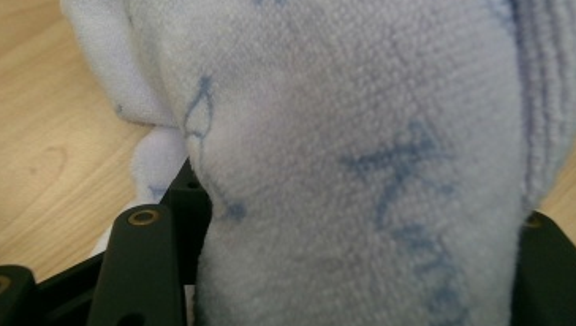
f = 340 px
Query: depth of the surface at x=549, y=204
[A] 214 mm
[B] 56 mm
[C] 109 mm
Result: A
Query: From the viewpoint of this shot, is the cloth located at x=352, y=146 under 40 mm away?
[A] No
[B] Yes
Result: A
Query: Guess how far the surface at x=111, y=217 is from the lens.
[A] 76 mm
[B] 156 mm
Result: B
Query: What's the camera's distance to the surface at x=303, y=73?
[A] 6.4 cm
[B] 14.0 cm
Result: A
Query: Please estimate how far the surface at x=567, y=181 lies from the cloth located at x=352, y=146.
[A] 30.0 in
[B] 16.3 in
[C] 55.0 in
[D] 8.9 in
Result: D
